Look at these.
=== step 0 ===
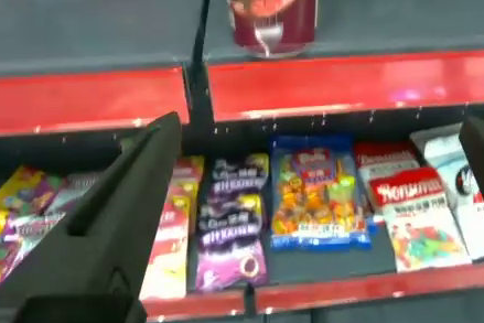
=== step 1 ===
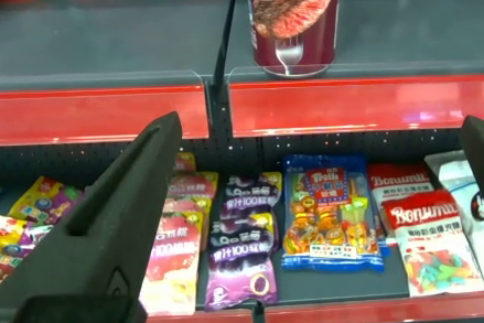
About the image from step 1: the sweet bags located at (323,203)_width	15.4 centimeters.
